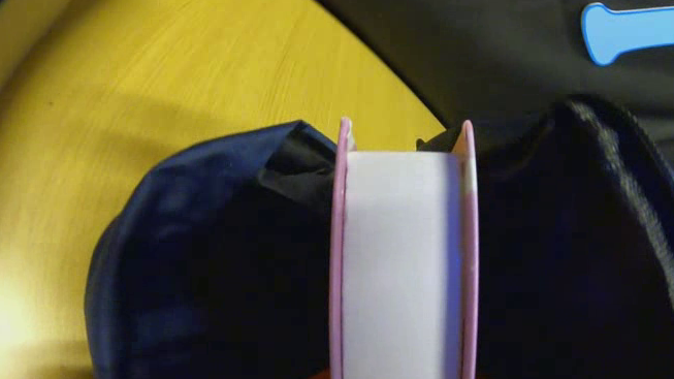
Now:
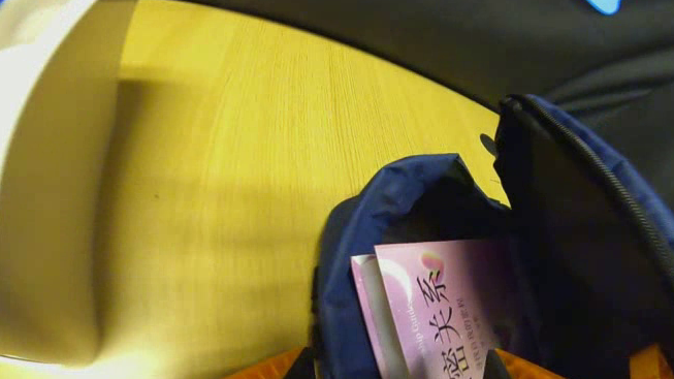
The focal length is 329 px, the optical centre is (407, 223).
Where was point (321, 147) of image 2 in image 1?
[244, 99]
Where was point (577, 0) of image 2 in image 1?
[575, 40]
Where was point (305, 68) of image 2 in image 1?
[270, 16]
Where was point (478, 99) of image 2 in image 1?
[427, 102]
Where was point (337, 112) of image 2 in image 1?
[278, 68]
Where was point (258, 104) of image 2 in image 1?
[202, 35]
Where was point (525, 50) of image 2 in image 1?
[498, 71]
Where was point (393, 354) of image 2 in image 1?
moved
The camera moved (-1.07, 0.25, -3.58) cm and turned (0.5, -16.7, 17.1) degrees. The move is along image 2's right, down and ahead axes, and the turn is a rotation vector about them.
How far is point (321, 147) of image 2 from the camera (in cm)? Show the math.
Match in image 1: (244, 99)
Lens distortion: too large to triangulate
Depth ≈ 33.0 cm
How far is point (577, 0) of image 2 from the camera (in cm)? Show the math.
Match in image 1: (575, 40)
Lens distortion: too large to triangulate
Depth ≈ 36.4 cm
